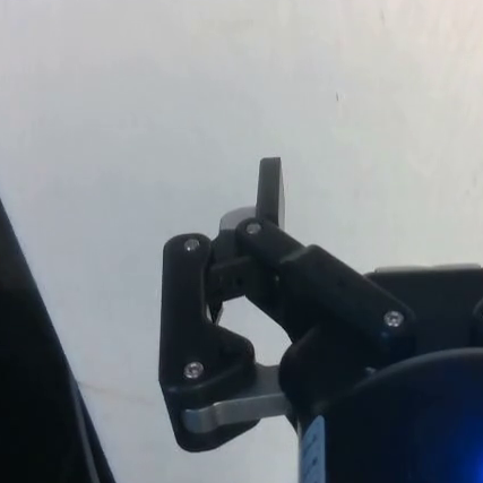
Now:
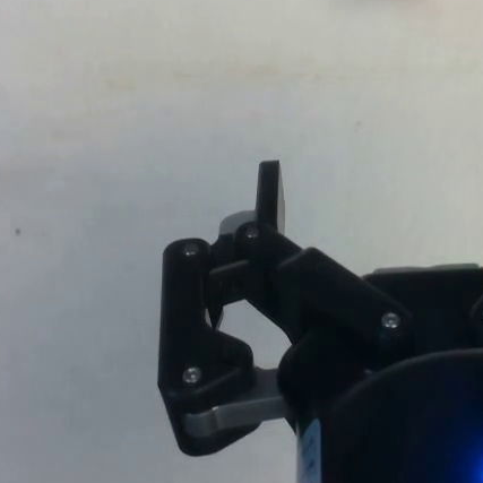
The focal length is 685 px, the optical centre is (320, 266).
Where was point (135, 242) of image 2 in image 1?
out of view
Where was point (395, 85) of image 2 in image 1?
out of view
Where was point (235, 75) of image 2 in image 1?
out of view
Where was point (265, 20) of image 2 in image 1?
out of view
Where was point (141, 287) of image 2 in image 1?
out of view
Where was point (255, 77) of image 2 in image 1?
out of view
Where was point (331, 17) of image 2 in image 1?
out of view
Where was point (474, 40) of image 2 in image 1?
out of view
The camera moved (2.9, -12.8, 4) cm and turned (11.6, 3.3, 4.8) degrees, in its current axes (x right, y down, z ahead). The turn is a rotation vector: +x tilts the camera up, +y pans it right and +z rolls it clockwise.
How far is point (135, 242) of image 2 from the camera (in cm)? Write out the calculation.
In image 1: out of view, so can't triangulate
Depth ≈ 44.8 cm
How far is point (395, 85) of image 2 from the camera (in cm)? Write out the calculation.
In image 1: out of view, so can't triangulate
Depth ≈ 41.6 cm
